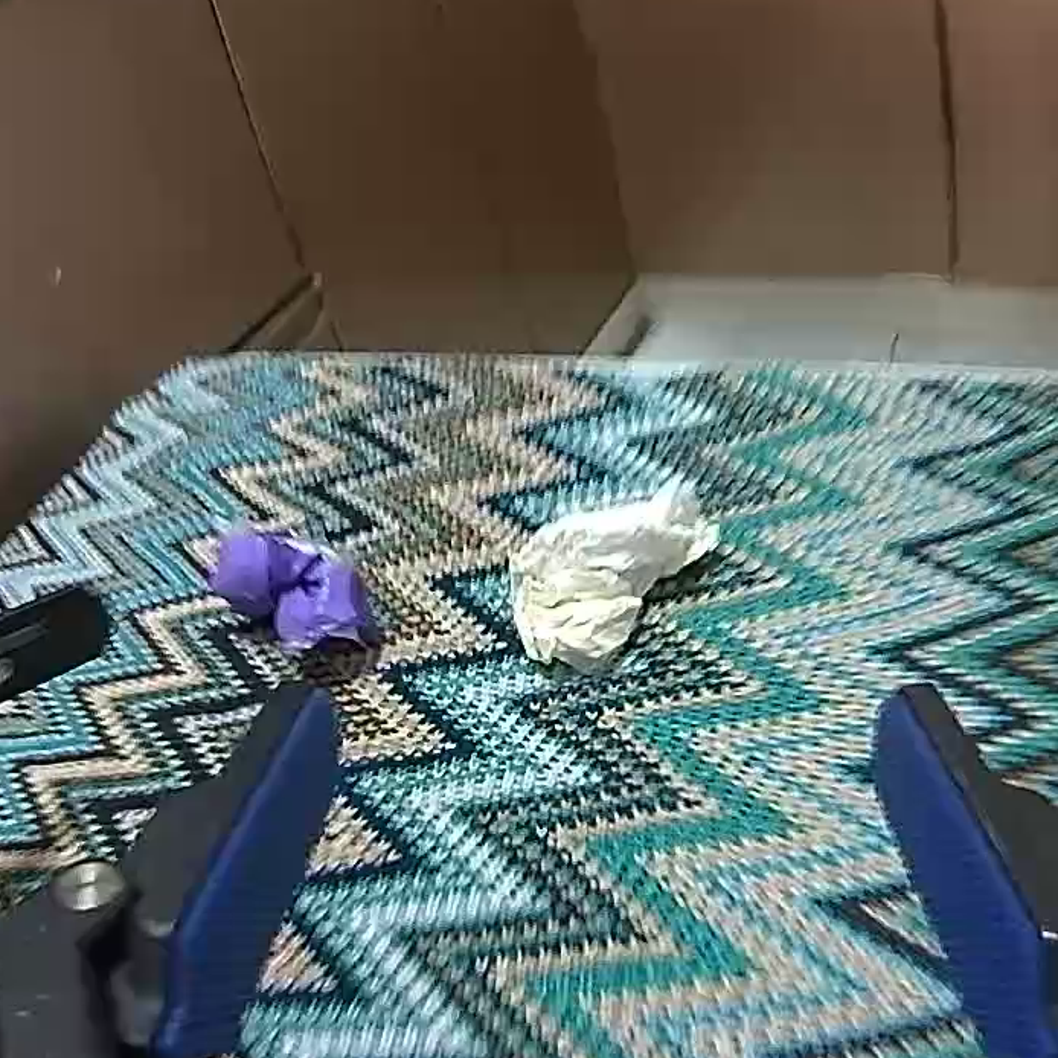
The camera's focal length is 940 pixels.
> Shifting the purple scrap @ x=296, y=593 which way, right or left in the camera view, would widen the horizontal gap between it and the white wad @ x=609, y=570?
left
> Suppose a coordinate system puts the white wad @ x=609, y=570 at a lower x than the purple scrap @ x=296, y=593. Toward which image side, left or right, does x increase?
left
